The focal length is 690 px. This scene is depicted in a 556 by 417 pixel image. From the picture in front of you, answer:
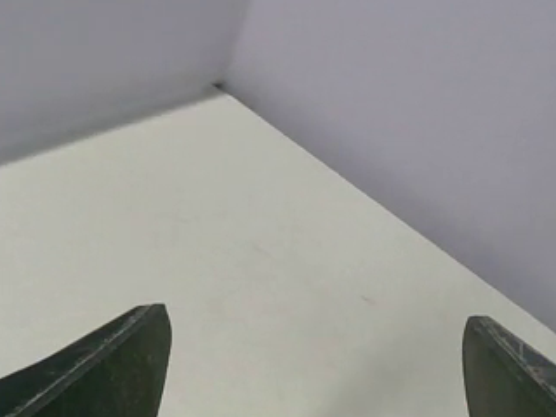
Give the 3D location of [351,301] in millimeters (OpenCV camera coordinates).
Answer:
(86, 107, 781)

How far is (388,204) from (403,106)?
0.148 meters

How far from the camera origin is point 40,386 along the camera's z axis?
98 mm

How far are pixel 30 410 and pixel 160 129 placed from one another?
852 mm

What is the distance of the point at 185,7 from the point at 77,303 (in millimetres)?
446

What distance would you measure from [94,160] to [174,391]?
332 mm

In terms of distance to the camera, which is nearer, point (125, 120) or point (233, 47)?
point (125, 120)

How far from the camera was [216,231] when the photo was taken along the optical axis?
0.798 metres

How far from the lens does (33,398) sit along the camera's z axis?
9.4 cm

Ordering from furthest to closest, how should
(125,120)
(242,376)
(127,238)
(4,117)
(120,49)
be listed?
(125,120), (120,49), (4,117), (127,238), (242,376)

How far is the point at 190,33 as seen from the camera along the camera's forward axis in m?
0.969

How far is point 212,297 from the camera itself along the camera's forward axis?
71.6cm

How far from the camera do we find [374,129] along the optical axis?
0.979m

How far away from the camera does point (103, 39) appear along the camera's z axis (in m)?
0.839

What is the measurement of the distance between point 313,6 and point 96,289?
521mm

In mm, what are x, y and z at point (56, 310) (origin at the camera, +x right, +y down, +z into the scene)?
(-202, 94, 639)

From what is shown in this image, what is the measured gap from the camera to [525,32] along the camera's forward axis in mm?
813

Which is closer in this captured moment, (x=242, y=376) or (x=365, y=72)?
(x=242, y=376)

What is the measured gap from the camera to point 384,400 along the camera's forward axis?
68.0 centimetres

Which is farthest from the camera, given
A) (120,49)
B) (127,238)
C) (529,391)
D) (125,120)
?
(125,120)

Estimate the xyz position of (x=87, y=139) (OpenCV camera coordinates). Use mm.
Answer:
(-228, -82, 853)

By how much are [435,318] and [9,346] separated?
1.532 feet

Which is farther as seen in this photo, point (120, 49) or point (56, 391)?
point (120, 49)
